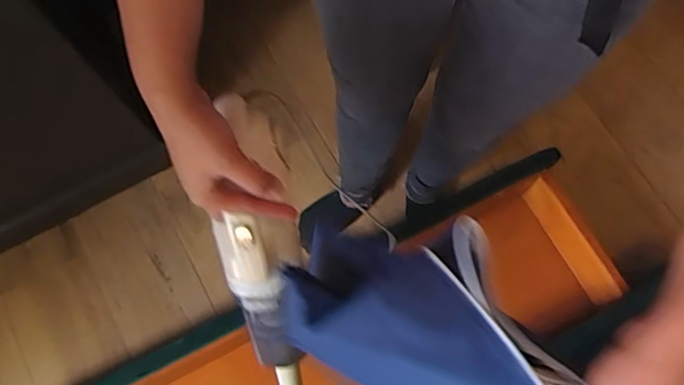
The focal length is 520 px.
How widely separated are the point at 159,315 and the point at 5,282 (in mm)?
327

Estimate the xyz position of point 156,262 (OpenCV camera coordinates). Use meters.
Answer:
(-0.398, 0.153, 1.116)

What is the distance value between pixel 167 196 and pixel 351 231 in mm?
421

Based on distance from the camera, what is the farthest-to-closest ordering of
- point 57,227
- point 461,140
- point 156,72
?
point 57,227
point 461,140
point 156,72

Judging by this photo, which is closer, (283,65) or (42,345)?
(42,345)

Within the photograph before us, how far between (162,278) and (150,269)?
33 millimetres

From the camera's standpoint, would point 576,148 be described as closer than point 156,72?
No

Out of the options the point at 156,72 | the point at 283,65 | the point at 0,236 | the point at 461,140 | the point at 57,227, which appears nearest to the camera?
the point at 156,72

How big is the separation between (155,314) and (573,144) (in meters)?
0.969

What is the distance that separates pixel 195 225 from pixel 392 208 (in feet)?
1.440

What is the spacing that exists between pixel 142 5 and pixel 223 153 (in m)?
0.116

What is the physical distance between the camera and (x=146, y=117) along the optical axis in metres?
1.079

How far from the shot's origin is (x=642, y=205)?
1.052 m

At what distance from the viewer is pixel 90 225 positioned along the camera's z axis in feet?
3.713

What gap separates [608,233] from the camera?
3.446ft

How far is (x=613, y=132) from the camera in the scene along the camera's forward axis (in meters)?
1.136

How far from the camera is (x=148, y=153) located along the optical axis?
3.945 feet

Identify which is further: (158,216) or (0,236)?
(158,216)

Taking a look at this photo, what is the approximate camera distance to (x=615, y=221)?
3.456 feet

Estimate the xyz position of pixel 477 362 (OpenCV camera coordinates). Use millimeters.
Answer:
(91, 114, 335)

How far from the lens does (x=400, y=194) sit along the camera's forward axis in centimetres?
117.3

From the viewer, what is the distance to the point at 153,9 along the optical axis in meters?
0.384

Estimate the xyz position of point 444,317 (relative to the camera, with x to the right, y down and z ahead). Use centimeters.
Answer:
(7.0, 8.4, 34.0)
